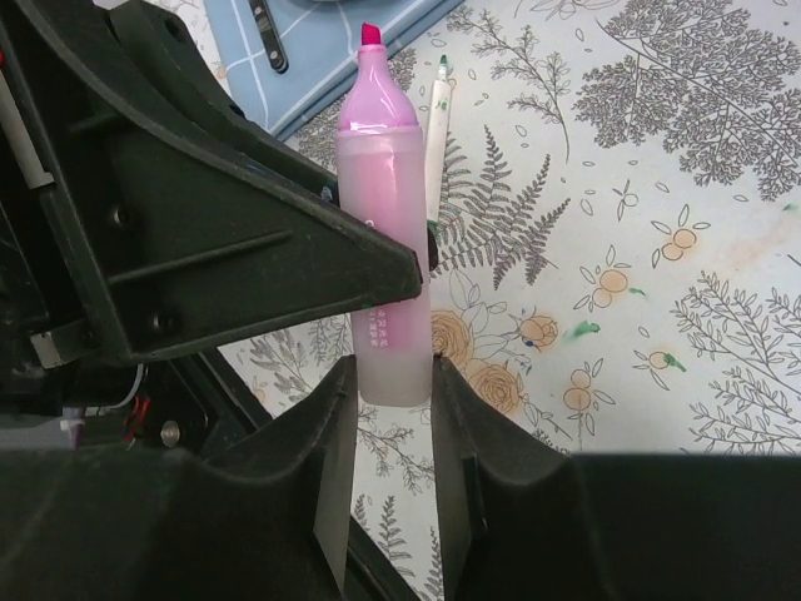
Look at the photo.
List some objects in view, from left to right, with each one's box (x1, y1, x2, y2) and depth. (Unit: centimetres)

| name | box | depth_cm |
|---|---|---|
| blue checkered cloth | [205, 0, 463, 140] | 35.1 |
| black utility knife | [249, 0, 288, 74] | 36.3 |
| white marker pen | [426, 55, 453, 229] | 29.8 |

